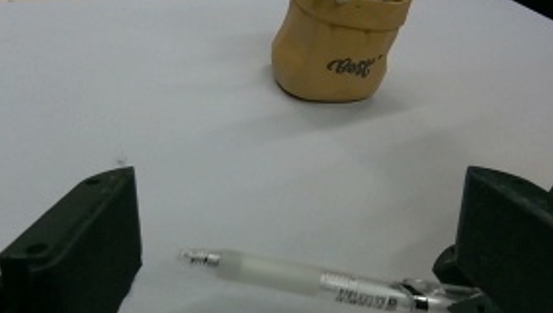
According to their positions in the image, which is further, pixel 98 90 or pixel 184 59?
pixel 184 59

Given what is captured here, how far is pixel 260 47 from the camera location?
354 mm

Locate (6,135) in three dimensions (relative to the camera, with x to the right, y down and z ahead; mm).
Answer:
(-144, -11, 222)

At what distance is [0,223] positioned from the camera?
7.13 inches

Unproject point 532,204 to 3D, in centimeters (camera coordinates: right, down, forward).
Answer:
(3.9, 0.7, 6.6)

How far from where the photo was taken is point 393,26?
27.6cm

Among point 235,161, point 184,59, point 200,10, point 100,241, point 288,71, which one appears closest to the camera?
point 100,241

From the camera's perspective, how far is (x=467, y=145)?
0.30 m

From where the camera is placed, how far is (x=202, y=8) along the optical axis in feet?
1.29

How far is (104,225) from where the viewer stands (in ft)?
0.26

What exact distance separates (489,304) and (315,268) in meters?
0.06

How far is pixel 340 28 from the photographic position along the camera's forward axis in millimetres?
266

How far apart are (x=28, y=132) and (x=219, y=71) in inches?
5.40

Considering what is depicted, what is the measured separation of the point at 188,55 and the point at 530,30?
42.6 centimetres

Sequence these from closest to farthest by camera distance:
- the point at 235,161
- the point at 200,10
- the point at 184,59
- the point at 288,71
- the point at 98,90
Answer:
the point at 235,161
the point at 98,90
the point at 288,71
the point at 184,59
the point at 200,10

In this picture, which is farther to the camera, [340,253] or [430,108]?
[430,108]

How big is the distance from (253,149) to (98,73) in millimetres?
122

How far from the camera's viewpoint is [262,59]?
1.113 feet

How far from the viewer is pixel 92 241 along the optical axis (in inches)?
2.90

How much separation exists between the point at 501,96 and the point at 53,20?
1.223ft

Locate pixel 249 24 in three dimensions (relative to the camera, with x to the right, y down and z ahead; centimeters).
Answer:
(-2.5, -12.0, 38.6)

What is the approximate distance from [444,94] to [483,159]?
3.13 inches

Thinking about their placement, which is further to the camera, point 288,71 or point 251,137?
point 288,71
